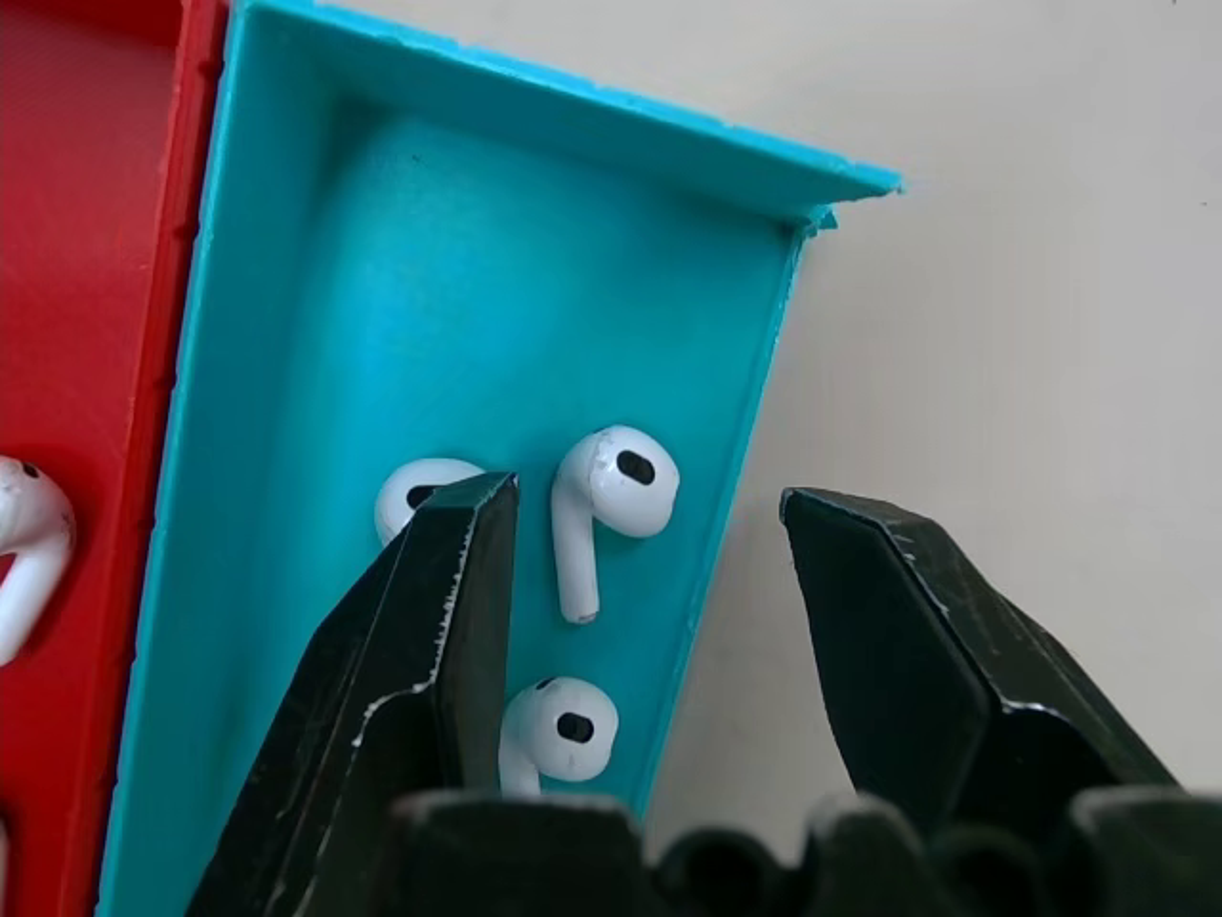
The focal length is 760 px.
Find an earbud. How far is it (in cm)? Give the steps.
Pixel: (562, 725)
Opposite edges: (558, 679), (558, 778)
Span in the image = 778 - 679 = 99 px
Actual span ≈ 1.4 cm
Distance = focal length · actual span / span in the image = 760 · 1.4 / 99 = 10.7 cm
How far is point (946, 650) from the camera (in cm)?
6.5
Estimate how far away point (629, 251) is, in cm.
11.1
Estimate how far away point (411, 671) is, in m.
0.062
